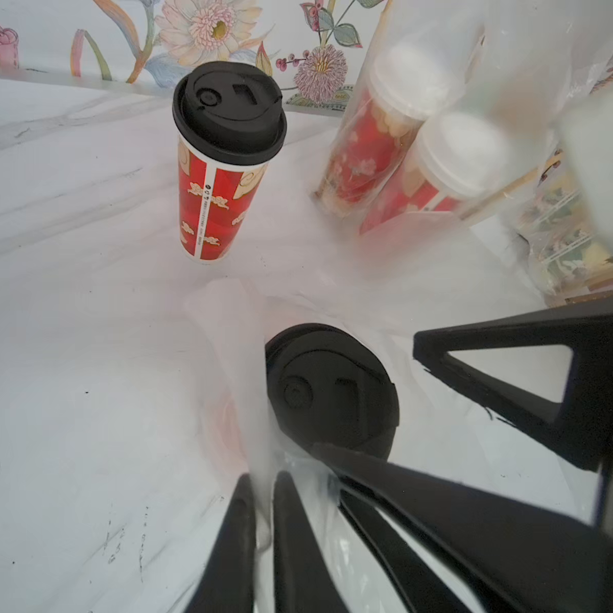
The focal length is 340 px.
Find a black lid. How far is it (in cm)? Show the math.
Pixel: (228, 113)
Opposite edges: (173, 113), (284, 113)
Size in pixels = 284 − 173 = 111 px
True size ≈ 8.0 cm
Depth = focal length × true size ÷ size in pixels = 340 × 8.0 ÷ 111 = 24.5 cm
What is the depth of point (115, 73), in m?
0.484
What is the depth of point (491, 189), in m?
0.303
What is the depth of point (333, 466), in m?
0.103
